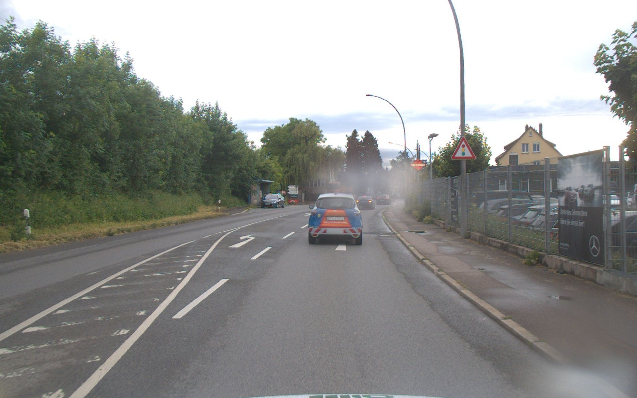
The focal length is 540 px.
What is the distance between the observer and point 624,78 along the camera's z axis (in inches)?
427

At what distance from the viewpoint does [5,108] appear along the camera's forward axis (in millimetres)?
16968

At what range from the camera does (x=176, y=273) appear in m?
10.2

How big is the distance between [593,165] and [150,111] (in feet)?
82.3

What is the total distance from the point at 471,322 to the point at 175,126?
30.3m

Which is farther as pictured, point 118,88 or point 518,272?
point 118,88

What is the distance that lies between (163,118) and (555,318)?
32.1 metres

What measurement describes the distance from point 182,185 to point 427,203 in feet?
62.4

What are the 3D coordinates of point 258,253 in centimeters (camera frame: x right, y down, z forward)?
(-168, 142, 1383)

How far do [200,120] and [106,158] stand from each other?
22.0 m

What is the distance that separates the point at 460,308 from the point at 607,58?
6554mm

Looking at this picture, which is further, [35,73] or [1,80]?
[35,73]

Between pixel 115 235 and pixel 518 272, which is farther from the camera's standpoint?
pixel 115 235

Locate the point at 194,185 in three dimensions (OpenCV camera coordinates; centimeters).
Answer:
(-1028, -77, 4263)

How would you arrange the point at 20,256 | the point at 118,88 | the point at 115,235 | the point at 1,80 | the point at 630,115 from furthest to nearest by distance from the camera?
the point at 118,88, the point at 115,235, the point at 1,80, the point at 20,256, the point at 630,115

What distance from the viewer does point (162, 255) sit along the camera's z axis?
13173 mm

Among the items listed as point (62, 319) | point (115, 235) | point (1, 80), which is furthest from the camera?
point (115, 235)

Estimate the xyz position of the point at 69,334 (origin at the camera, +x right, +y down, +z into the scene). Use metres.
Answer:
(-2.74, 1.42, 5.77)

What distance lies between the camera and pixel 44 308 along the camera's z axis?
23.4 feet

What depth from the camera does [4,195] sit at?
1676 cm

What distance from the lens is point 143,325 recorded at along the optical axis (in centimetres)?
621

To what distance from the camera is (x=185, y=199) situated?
36.3 metres

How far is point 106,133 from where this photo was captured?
87.5 feet
